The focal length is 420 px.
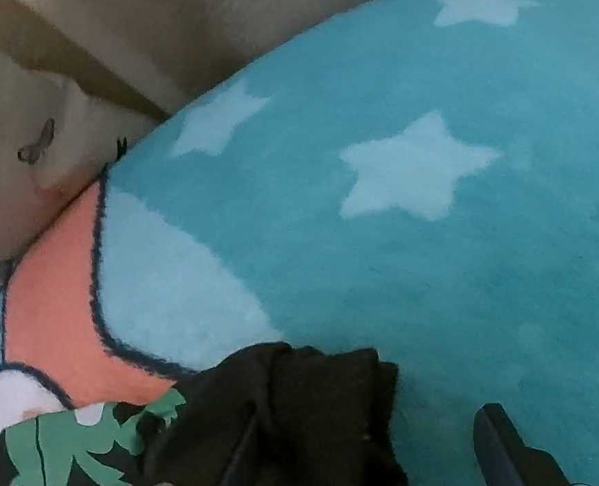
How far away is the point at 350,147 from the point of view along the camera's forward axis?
17.4 cm

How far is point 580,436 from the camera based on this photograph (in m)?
0.09

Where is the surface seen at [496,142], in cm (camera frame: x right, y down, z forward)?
(7.3, -4.0, 14.5)

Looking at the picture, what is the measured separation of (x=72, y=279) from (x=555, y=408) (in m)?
0.25

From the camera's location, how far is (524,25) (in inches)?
6.39

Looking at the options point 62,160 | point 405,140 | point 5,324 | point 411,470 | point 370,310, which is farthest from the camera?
point 5,324

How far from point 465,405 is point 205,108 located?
0.654 ft

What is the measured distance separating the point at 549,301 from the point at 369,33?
0.16m

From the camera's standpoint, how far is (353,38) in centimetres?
20.3

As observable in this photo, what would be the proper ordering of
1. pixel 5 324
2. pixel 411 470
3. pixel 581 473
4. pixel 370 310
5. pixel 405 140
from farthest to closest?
pixel 5 324 → pixel 405 140 → pixel 370 310 → pixel 411 470 → pixel 581 473

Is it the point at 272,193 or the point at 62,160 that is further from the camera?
the point at 62,160

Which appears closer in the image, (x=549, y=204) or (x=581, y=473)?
(x=581, y=473)

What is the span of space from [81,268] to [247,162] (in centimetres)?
12.1

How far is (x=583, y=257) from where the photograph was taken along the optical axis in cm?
11.5

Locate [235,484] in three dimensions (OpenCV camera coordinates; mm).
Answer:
(-16, 53, 83)

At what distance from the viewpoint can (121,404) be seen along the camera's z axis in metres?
0.17

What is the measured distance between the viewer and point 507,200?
0.443 ft

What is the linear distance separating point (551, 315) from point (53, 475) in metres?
0.24

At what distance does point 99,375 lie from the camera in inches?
7.58

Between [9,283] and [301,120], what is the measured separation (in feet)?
0.84

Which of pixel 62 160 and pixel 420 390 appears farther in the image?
pixel 62 160

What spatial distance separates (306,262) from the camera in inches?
6.36

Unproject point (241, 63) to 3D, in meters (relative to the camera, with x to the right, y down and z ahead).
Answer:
(-0.040, -0.116, 0.256)
